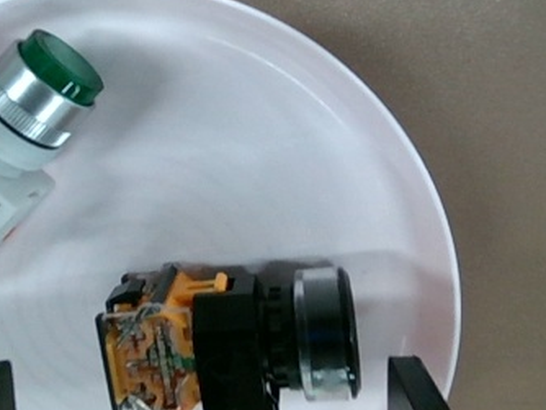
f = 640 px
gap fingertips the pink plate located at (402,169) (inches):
3.0
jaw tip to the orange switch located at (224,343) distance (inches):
0.4
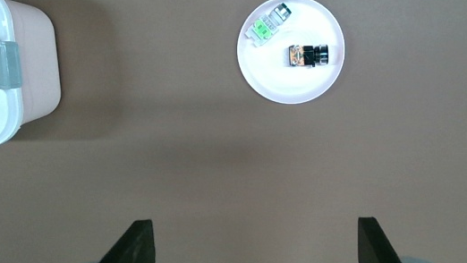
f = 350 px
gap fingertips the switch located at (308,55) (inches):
17.7
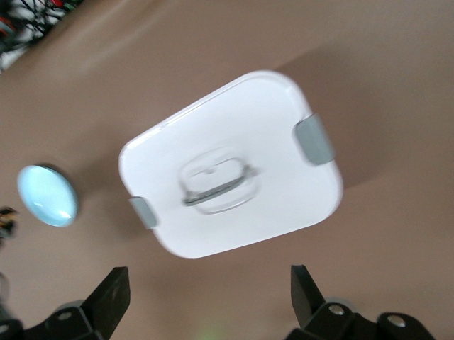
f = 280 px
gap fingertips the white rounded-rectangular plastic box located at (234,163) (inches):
10.2
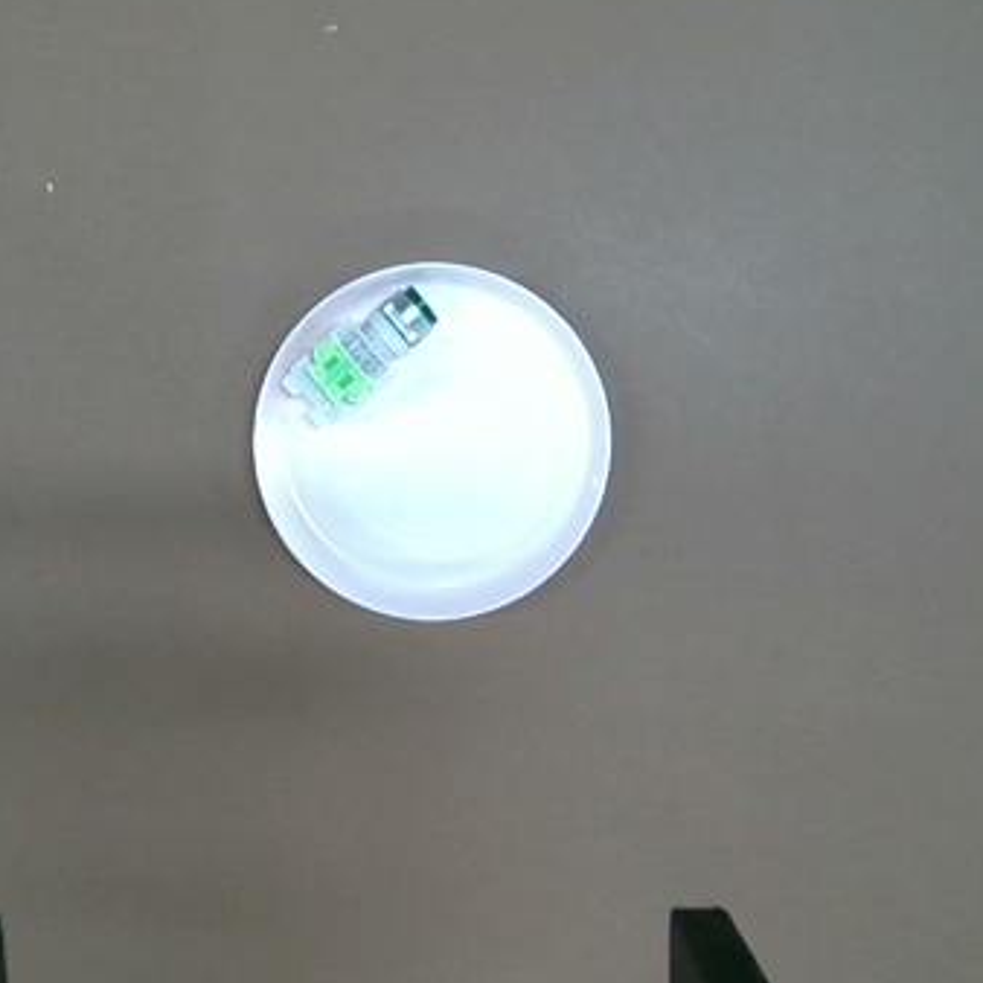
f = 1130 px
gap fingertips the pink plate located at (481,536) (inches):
17.4
